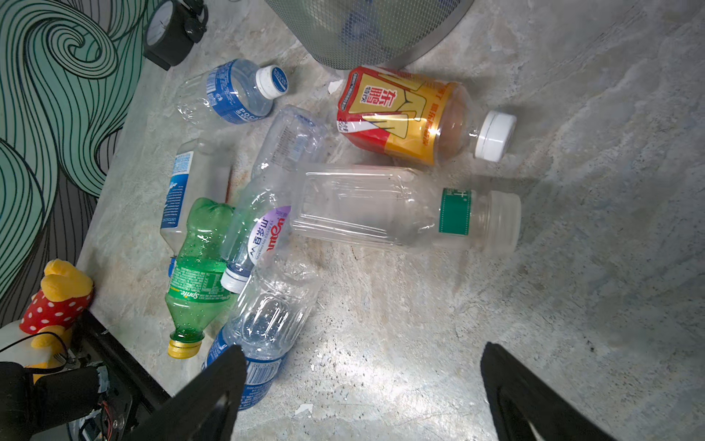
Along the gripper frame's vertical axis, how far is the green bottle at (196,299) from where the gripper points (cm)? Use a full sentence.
The TCP, moving up or down in gripper coordinates to center on the green bottle at (196,299), needs to go 9.7cm down.
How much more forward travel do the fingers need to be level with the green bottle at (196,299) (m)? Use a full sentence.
The along-axis distance from the fingertips to the green bottle at (196,299) works out to 0.131m.
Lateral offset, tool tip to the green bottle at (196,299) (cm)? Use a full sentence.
The side-to-side move that centers the gripper on the green bottle at (196,299) is 16.7cm to the left.
